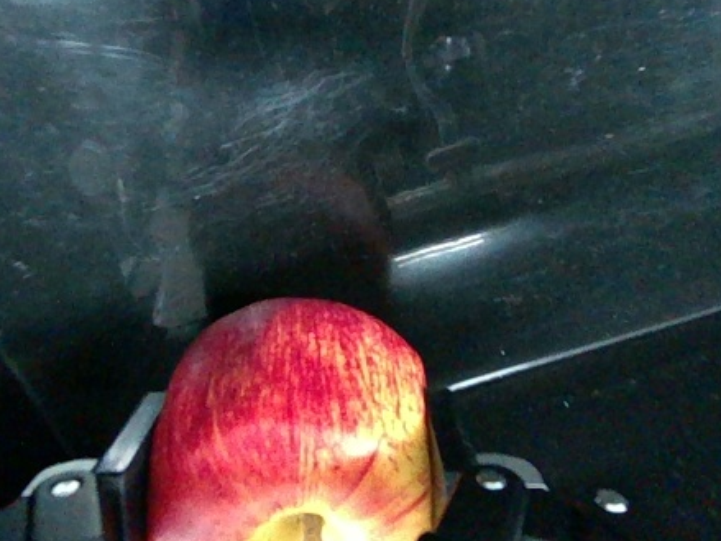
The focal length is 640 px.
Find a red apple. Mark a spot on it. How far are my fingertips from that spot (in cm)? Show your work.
Where the fingertips would meet: pixel (298, 420), depth: about 16.4 cm
Red apple: pixel (294, 459), depth: about 12.6 cm
Forward = object depth - fingertip depth = 12.6 - 16.4 = -3.8 cm
Right of the fingertips: about 0.2 cm
Down from the fingertips: about -0.7 cm
Distance = sqrt(forward^2 + right^2 + down^2) = sqrt((-3.8)^2 + 0.2^2 + (-0.7)^2) = 3.9 cm
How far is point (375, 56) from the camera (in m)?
0.16
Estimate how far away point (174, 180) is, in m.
0.17
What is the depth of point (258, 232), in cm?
17.8
